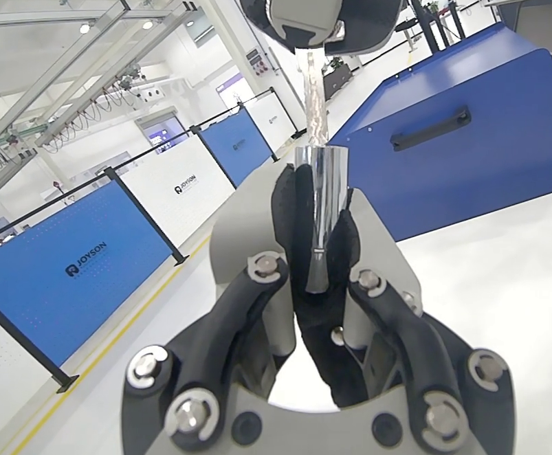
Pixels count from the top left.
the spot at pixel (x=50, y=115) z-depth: 559.7 centimeters
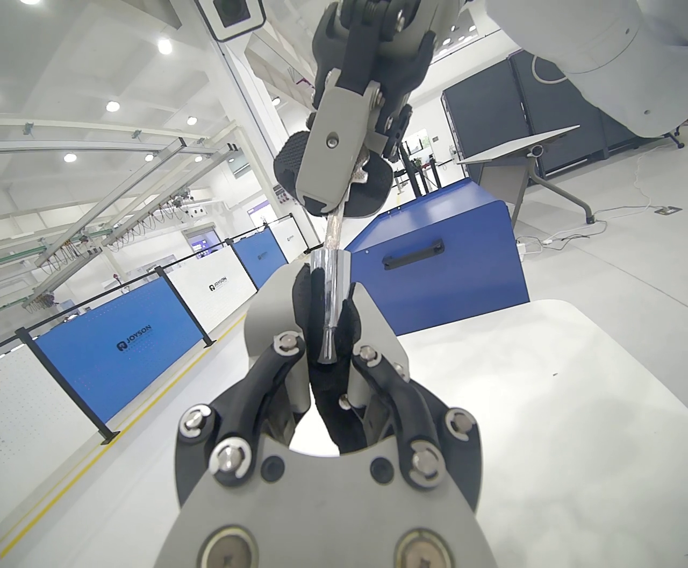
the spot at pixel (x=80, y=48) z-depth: 281.1 centimeters
